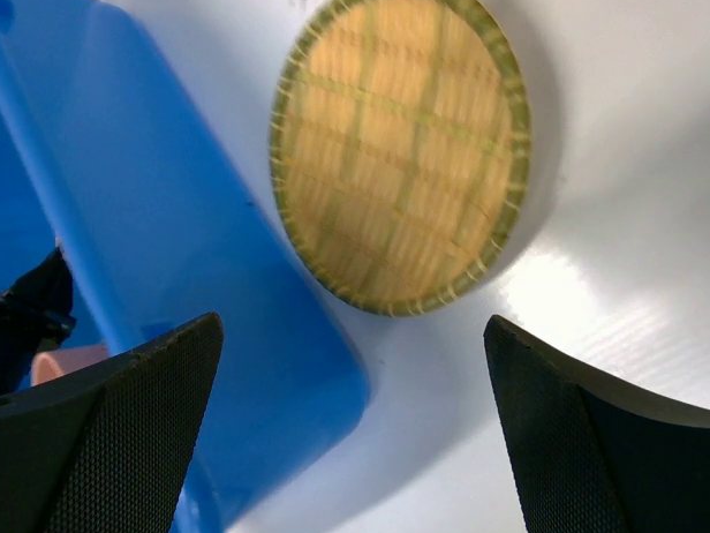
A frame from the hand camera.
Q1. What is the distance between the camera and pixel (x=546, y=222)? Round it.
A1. 21 centimetres

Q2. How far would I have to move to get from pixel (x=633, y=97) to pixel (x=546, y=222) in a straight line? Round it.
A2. 6 centimetres

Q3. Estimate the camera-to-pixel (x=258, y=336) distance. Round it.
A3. 26 centimetres

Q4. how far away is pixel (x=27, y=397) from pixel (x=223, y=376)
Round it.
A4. 15 centimetres

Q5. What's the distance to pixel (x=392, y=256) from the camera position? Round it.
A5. 26 centimetres

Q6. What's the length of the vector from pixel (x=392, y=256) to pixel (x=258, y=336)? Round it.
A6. 9 centimetres

